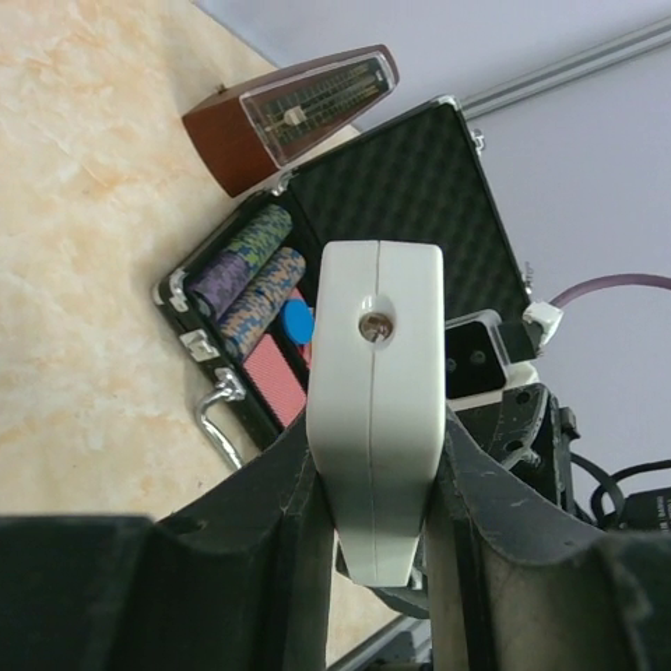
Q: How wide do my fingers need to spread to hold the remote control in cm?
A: 2.1 cm
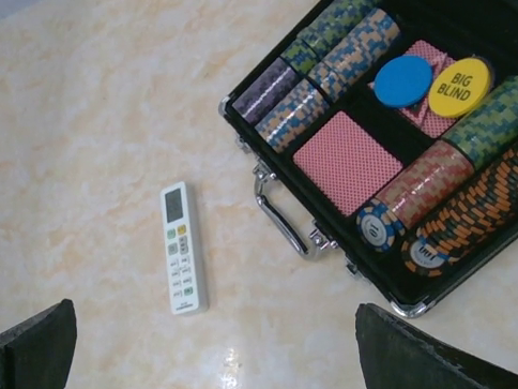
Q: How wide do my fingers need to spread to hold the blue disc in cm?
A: 5.1 cm
